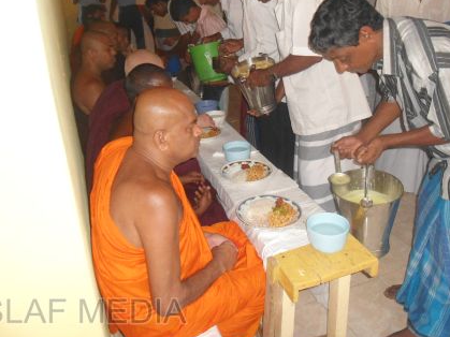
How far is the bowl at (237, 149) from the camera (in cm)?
222.0
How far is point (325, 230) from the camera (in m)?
1.375
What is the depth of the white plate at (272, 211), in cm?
162.0
